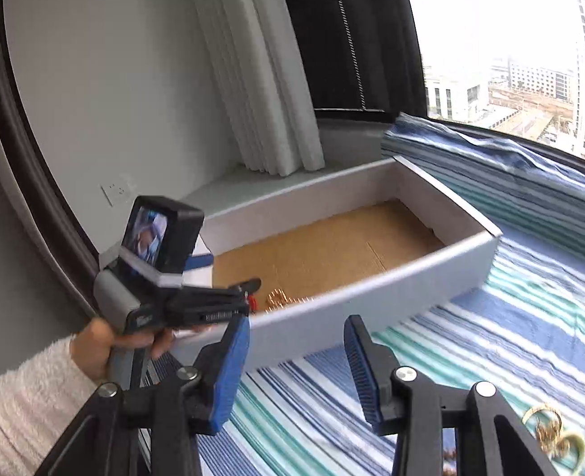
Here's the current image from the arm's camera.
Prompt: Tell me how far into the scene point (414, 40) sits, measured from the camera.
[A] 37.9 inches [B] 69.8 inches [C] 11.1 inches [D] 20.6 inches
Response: [D] 20.6 inches

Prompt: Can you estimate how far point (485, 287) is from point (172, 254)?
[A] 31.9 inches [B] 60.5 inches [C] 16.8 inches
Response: [C] 16.8 inches

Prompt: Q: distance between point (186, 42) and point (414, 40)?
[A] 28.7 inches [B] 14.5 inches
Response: [A] 28.7 inches

